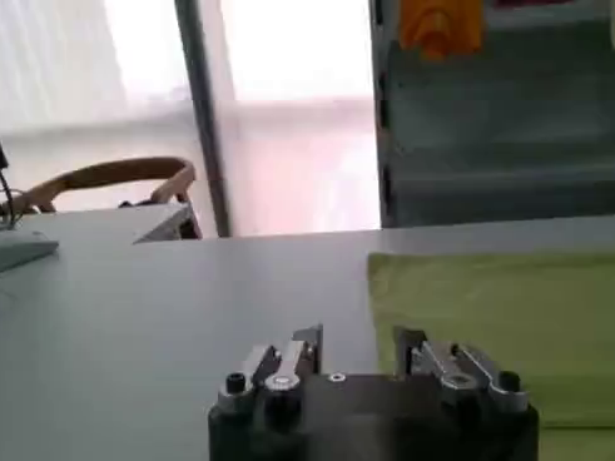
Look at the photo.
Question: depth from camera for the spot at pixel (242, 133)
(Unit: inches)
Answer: 65.3in

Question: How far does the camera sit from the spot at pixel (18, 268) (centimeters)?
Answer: 53.5cm

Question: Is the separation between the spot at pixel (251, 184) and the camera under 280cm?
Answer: yes

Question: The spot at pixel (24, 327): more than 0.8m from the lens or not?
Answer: no

